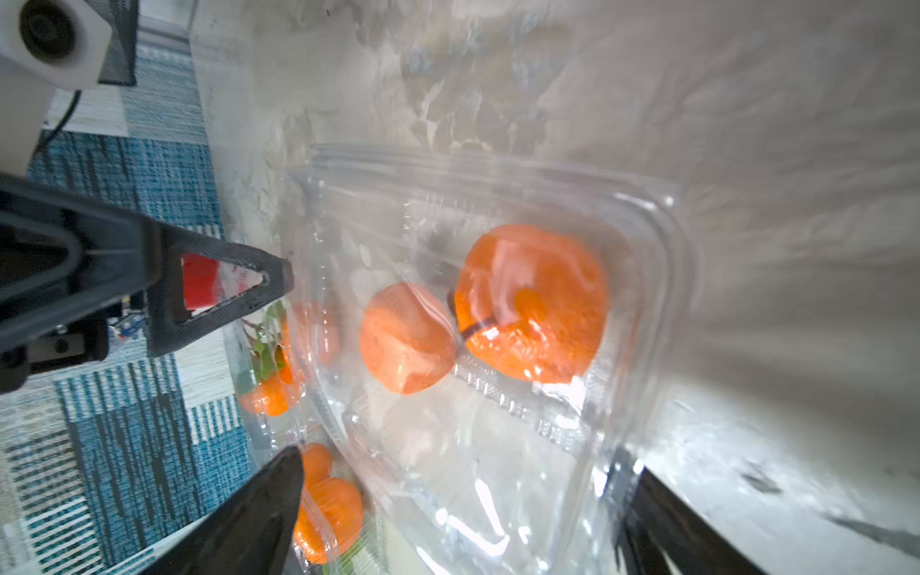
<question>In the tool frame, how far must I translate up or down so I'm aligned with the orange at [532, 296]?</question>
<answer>Up: 3.5 cm.</answer>
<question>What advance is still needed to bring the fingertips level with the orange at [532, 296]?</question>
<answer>3.6 cm.</answer>
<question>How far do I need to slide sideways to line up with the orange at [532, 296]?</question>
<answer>Right: 2.6 cm.</answer>
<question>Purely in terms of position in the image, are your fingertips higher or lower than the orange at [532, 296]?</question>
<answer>Lower.</answer>
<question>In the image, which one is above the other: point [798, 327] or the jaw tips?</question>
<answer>Point [798, 327].</answer>
